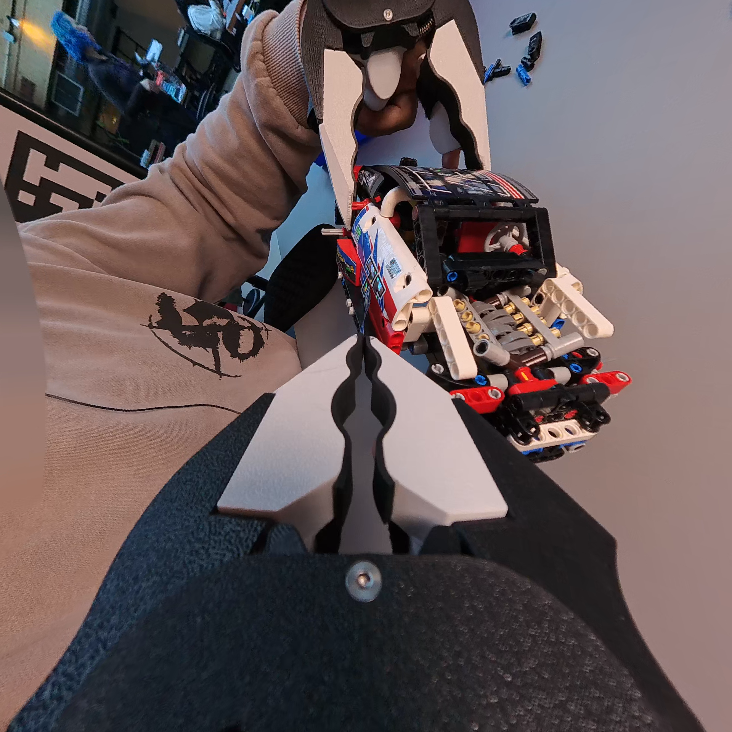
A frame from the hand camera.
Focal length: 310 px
whats closer to the camera point 210,8 or point 210,717
It looks like point 210,717 is nearer.

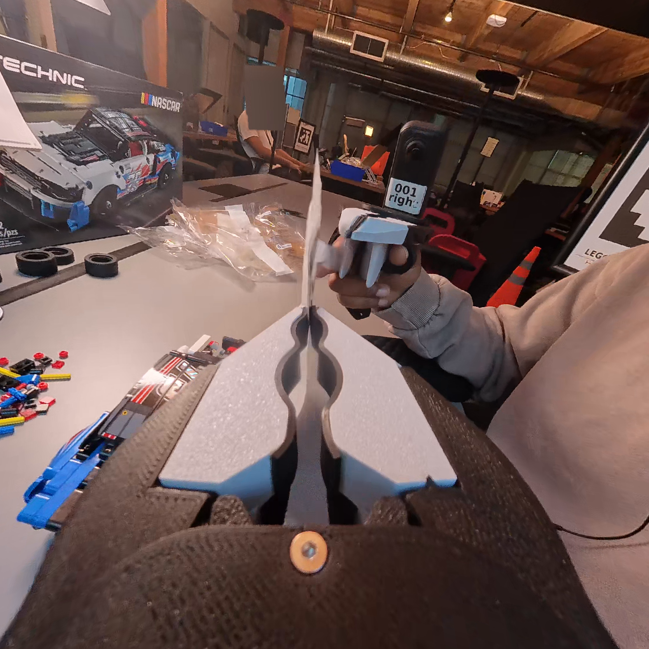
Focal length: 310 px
whats closer to the camera point 281,193 or point 21,245
It looks like point 21,245 is nearer.

